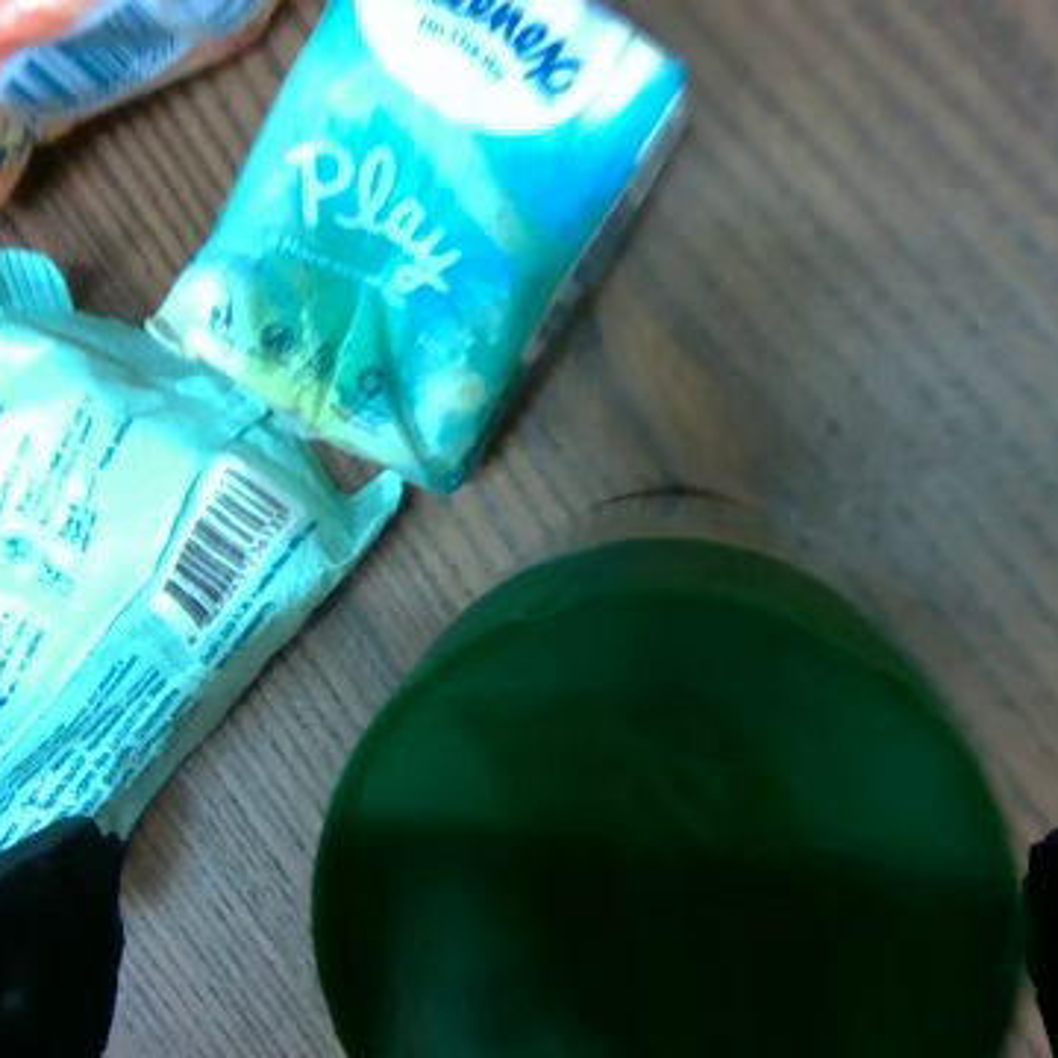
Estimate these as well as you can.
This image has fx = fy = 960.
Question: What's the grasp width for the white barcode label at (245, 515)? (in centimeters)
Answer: I'd put it at 1.3 centimetres.

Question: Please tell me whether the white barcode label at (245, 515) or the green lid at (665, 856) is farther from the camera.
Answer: The white barcode label lies farther out.

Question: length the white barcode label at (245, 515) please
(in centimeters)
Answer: I make the white barcode label at (245, 515) about 2.5 centimetres.

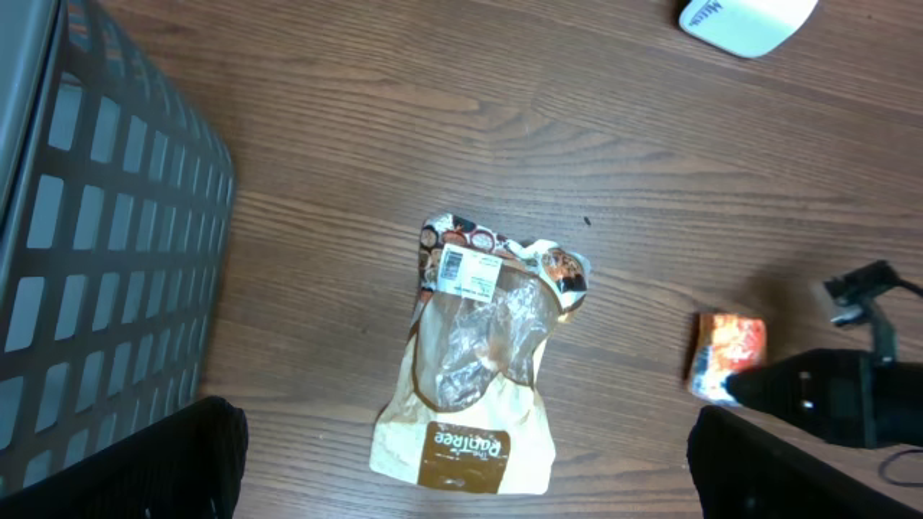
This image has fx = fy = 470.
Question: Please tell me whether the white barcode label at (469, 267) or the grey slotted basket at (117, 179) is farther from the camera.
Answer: The white barcode label lies farther out.

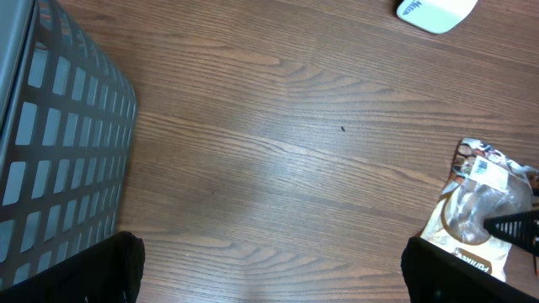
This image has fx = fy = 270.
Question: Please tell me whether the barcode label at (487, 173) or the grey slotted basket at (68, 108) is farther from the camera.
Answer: The barcode label lies farther out.

